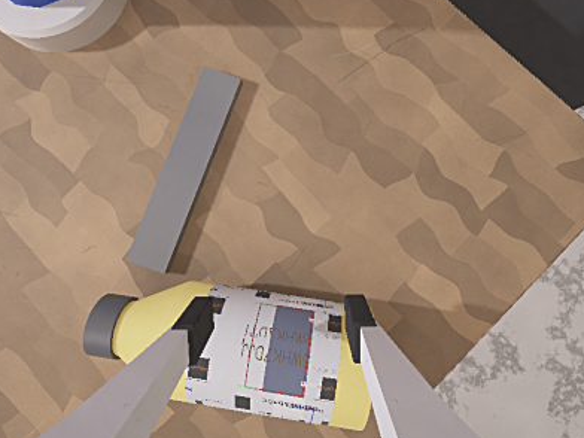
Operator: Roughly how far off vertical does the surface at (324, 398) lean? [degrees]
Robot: 73
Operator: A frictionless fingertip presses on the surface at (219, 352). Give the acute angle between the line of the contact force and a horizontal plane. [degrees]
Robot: 81
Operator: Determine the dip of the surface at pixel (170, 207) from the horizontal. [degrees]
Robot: 0
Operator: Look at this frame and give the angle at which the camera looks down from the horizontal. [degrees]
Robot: 86
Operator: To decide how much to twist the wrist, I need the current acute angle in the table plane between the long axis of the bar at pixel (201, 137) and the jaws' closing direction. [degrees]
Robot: 69
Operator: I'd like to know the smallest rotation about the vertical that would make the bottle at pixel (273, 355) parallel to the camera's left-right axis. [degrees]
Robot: 8
